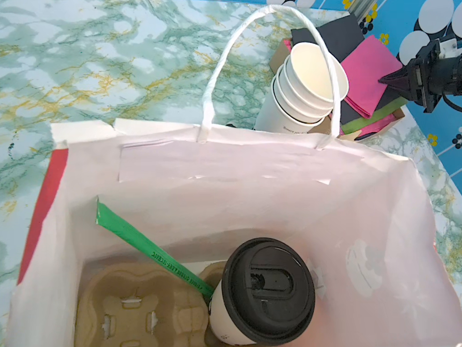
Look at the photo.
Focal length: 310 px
If the arm must approach the round black lid at pixel 266,275 from the side without crossing over the green stick at pixel 108,220 in the image, should it come from the right or left?
right

If the robot kept only the left half of the image, would the green stick at pixel 108,220 still be visible?
yes

